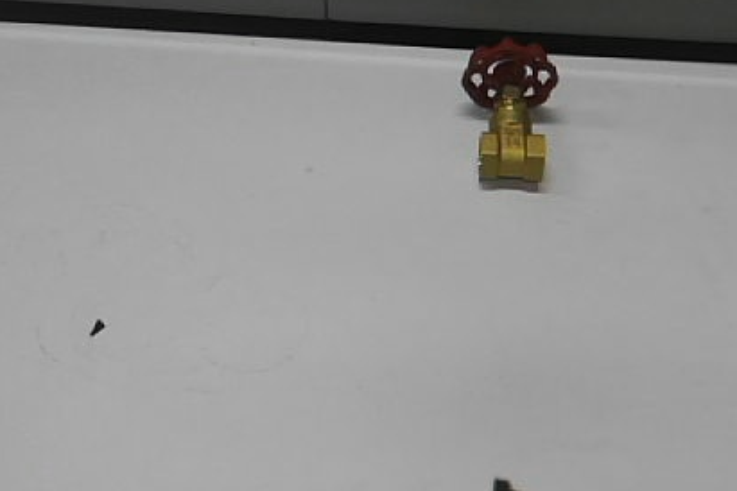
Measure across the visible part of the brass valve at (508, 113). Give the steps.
Real span ≈ 7.5 cm
Opposite edges: (506, 177), (511, 39)
Apparent span = √((511 - 506)² + (177 - 39)²) = 138 px
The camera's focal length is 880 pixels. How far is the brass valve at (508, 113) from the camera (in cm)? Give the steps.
Distance from the camera = focal length · real span / apparent span = 880 · 7.5 / 138 = 47.8 cm
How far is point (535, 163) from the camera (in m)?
0.456
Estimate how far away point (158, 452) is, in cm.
35.9
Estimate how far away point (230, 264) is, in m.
0.422
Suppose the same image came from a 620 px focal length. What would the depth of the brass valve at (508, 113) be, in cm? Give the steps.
Distance from the camera = focal length · real span / apparent span = 620 · 7.5 / 138 = 33.7 cm
